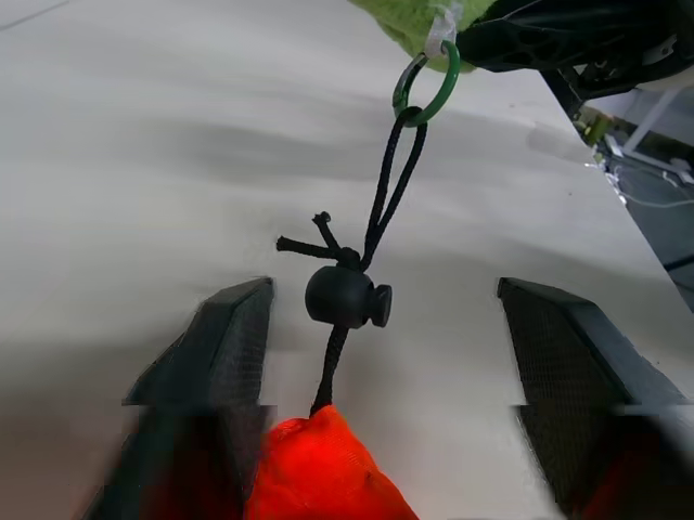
[request] Does the spot at (396, 345) appear deeper in the image than the round toggle near (346, 297)? Return JSON.
[reply] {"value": true}
[request] How far does the spot at (566, 206) lie from the point of view of this shot (cm)? Return JSON.
[reply] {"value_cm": 25.9}
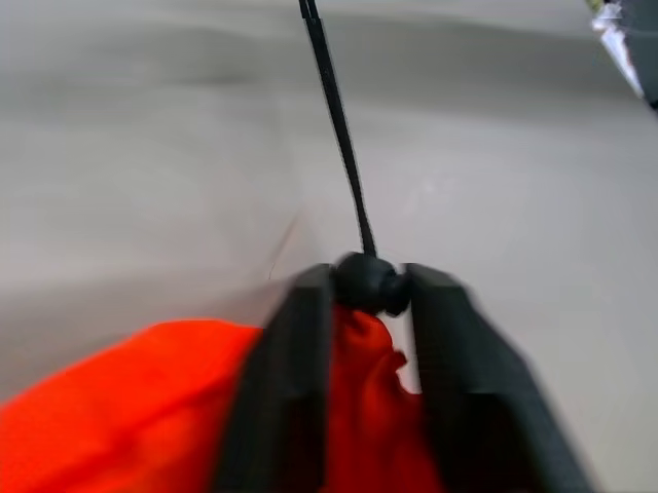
[request] Does the spot at (196, 415) appear deeper in the image than the spot at (212, 165)? Return JSON.
[reply] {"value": false}
[request] How far does the spot at (95, 306) lie from the point of view of this shot (cm)? Return JSON.
[reply] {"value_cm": 10.2}
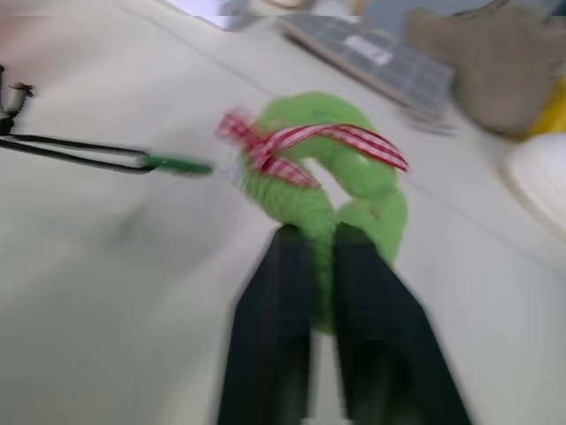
[request] Does the round green tag near (340, 163) appear deeper in the image than the spot at (415, 90)? Return JSON.
[reply] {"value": false}
[request] How far does the spot at (455, 61) lie from the point of view of this shot (cm)? Return JSON.
[reply] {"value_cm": 46.3}
